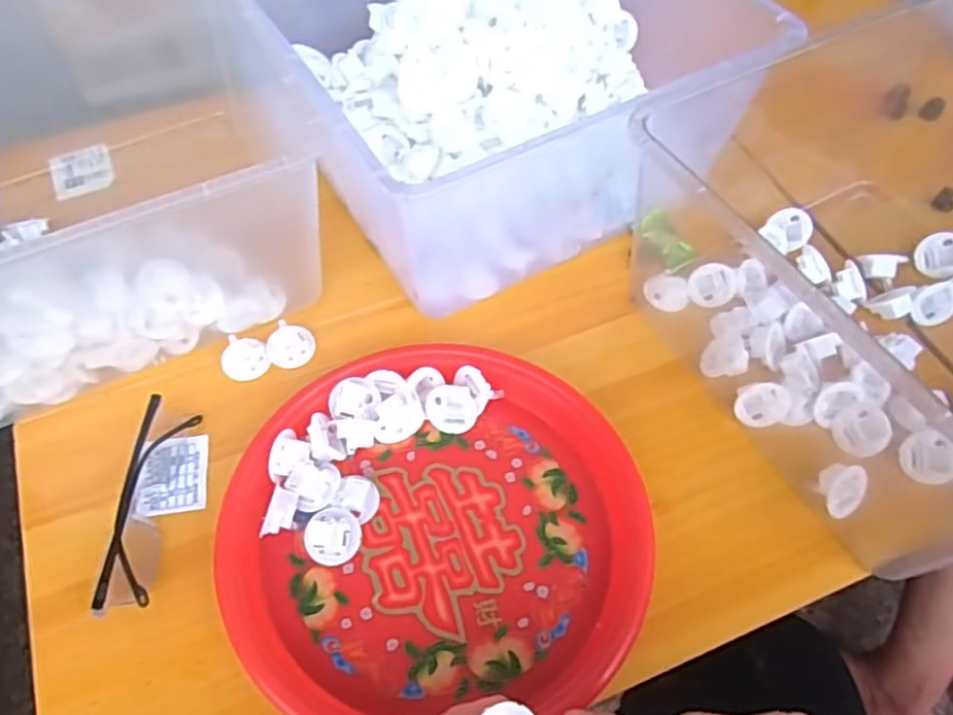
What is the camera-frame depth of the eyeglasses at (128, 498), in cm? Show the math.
Opposite edges: (161, 396), (97, 613)
Real span across the view ≈ 13.4 cm
Apparent span = √((161 - 97)² + (613 - 396)²) = 226 px
Focal length ≈ 680 px
Depth = focal length · real span / apparent span = 680 · 13.4 / 226 = 40.3 cm
